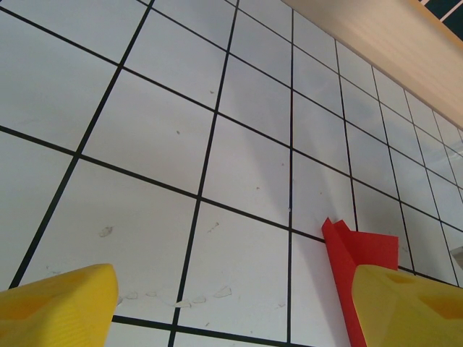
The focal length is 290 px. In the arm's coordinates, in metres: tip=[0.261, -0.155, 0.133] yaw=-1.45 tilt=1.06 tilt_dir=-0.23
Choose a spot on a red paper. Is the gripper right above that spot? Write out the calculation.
Red paper: pixel (351, 249)
Where the gripper would land: (134, 304)
Gap right in the image ≈ 0.188 m
Gap up in the image ≈ 0.055 m
Image right, in the arm's axes = (cos(yaw), sin(yaw)) = (cos(-1.45), sin(-1.45)) = (0.121, -0.993)
Image up, in the arm's axes = (-sin(yaw), cos(yaw)) = (0.993, 0.121)
Move = gap right · image right + gap up · image up = 0.188 · (0.121, -0.993) + 0.055 · (0.993, 0.121) = (0.077, -0.180) m
New position = tip + move = (0.261, -0.155) + (0.077, -0.180) = (0.338, -0.335) m
Length of the move = √(0.077² + (-0.180)²) = 0.196 m
Lined up (within 0.02 m)? 0.196 ≥ 0.02, so no
